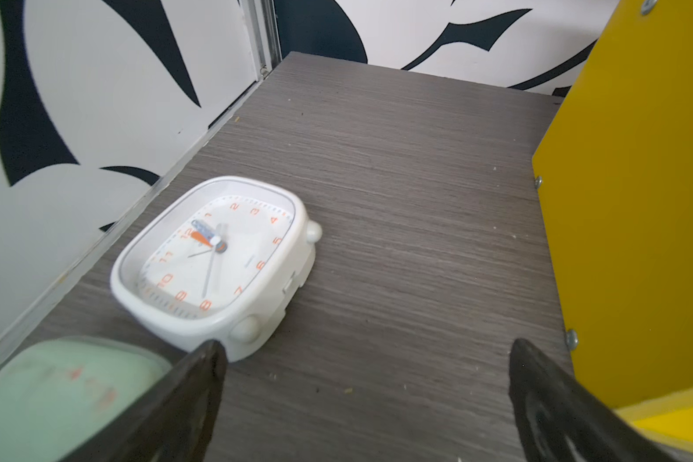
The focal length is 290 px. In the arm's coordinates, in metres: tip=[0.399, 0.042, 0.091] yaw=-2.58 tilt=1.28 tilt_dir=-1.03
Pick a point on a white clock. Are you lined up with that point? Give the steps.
White clock: at (210, 271)
Where the gripper would land if lowered vertically: (352, 420)
Gap right in the picture ≈ -0.077 m
Gap up in the picture ≈ 0.052 m
Picture right, in the arm's axes = (cos(yaw), sin(yaw)) = (cos(-2.58), sin(-2.58)) = (-0.846, -0.533)
Picture up, in the arm's axes = (-sin(yaw), cos(yaw)) = (0.533, -0.846)
Move = gap right * picture right + gap up * picture up = -0.077 * (-0.846, -0.533) + 0.052 * (0.533, -0.846) = (0.093, -0.003) m
Goal = tip + move = (0.399, 0.042) + (0.093, -0.003) = (0.492, 0.039) m
Distance to move = sqrt(0.093^2 + (-0.003)^2) = 0.093 m
Lined up (within 0.02 m)? 0.093 >= 0.02, so no
